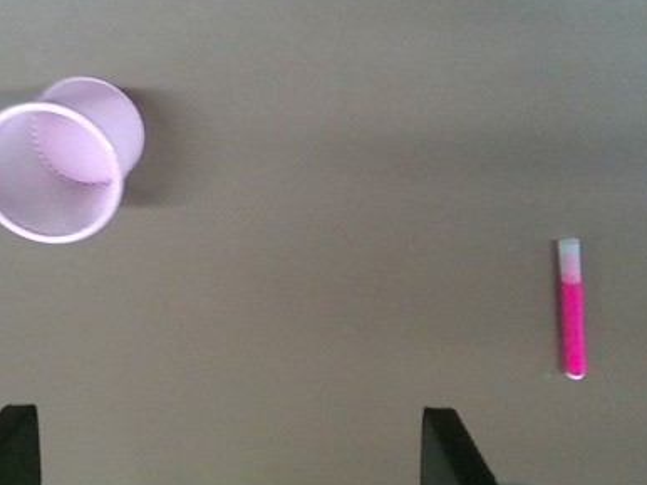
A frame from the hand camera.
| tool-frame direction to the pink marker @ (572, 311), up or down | down |
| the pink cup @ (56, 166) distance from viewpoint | 48.2 cm |
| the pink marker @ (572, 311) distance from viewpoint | 53.1 cm |
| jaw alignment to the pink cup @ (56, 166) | left by 15.0 cm, up by 6.0 cm |
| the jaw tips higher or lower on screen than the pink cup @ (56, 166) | lower |
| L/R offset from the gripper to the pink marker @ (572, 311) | right by 25.7 cm |
